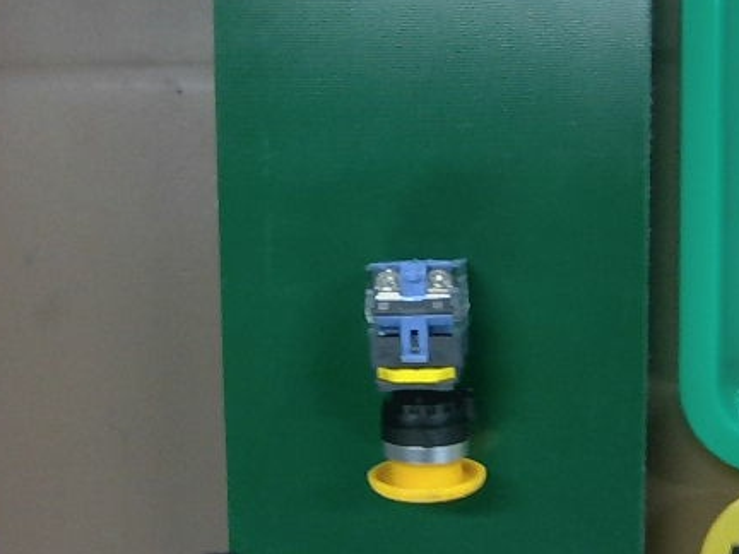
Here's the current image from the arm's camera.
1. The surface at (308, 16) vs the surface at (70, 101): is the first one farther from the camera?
No.
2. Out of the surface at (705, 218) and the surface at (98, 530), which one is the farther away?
The surface at (98, 530).
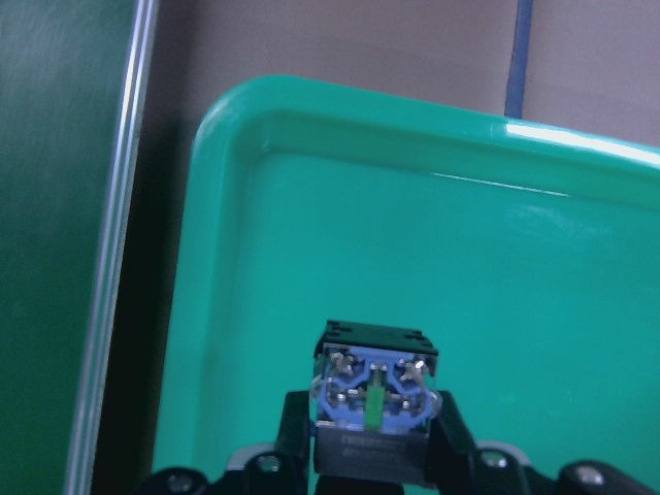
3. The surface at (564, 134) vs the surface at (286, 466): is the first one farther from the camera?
Yes.
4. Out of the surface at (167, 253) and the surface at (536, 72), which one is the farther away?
The surface at (536, 72).
